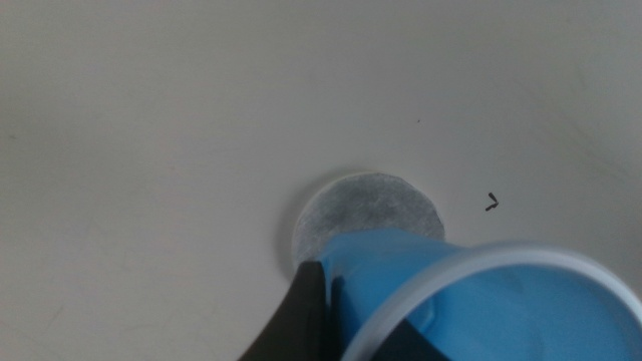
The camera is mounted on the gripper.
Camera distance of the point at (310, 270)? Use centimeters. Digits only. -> 11.0
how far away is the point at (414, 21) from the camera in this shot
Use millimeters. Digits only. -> 237
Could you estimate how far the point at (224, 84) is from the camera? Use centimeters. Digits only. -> 23.2
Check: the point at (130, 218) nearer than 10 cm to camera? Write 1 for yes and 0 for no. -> 0
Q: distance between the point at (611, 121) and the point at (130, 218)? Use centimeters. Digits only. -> 26.7
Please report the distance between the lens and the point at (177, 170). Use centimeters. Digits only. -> 23.5
